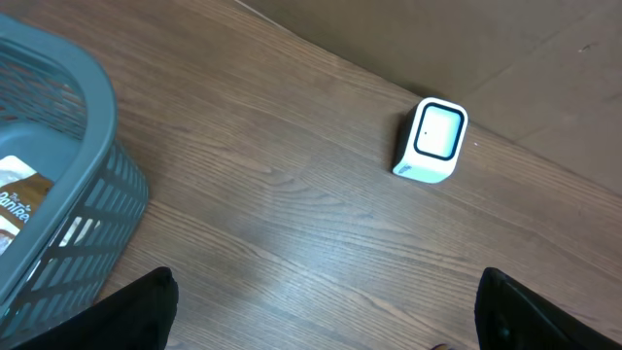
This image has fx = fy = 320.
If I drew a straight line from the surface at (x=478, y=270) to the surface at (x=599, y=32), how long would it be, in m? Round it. 0.38 m
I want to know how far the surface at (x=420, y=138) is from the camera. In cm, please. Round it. 50 cm
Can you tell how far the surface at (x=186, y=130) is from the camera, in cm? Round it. 51 cm
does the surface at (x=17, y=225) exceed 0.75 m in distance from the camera no
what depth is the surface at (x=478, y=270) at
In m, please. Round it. 0.55 m
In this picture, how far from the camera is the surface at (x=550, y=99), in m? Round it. 0.50 m
